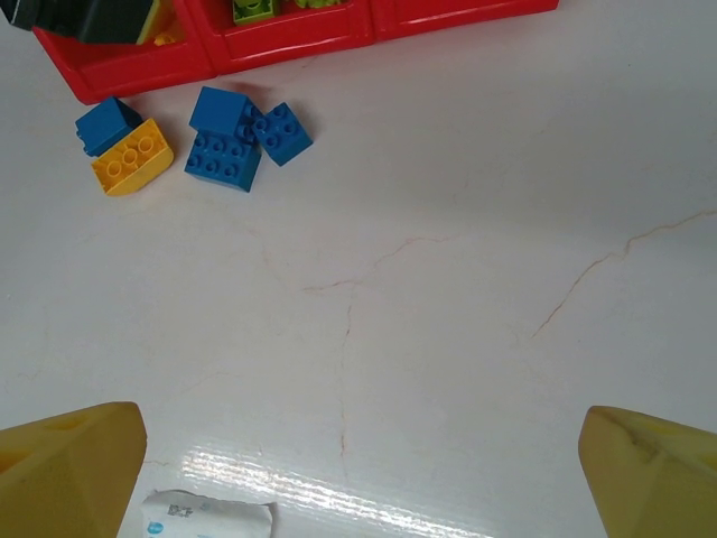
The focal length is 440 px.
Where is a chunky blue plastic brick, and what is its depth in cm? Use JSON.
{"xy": [110, 120], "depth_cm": 33.7}
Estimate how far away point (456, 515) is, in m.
0.278
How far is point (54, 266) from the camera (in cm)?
36.7
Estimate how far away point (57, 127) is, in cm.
38.7
